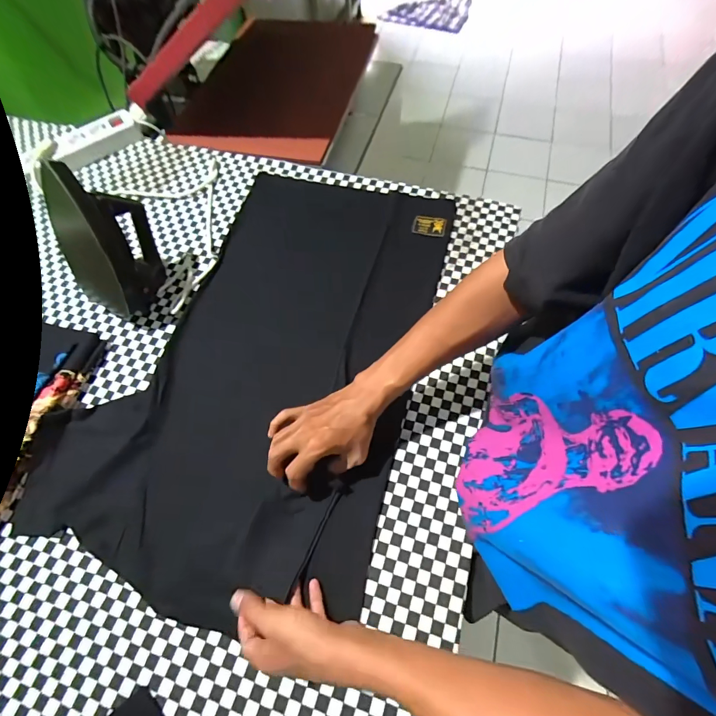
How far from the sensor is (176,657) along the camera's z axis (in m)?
0.390

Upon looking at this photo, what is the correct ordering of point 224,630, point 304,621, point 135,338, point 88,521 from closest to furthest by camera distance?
1. point 304,621
2. point 224,630
3. point 88,521
4. point 135,338

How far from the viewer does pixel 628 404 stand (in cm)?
20.7

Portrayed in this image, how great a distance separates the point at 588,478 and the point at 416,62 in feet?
8.995

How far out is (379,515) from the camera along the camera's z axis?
1.451ft

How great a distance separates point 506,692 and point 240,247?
67.0cm

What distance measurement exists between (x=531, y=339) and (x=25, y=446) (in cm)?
63.9

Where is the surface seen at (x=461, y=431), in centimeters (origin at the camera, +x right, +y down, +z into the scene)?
(13.8, 9.8, 48.1)

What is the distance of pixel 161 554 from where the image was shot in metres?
0.423

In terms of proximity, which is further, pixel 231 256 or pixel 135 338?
pixel 231 256

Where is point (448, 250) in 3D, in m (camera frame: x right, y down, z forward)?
(0.155, -0.185, 0.614)

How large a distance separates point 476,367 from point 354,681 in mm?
379

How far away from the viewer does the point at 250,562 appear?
1.395ft

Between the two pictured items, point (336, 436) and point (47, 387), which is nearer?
point (336, 436)

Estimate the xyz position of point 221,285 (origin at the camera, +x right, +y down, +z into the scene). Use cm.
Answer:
(-23.0, -12.2, 60.2)

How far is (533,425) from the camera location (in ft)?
1.059

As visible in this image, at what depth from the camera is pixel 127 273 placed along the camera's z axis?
0.525 metres

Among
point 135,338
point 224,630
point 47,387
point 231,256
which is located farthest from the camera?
point 231,256

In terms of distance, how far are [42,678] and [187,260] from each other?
570 mm

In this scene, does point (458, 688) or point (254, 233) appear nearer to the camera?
point (458, 688)

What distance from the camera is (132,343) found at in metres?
0.560

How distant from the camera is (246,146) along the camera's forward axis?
86.5cm

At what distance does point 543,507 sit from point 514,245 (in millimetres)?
234
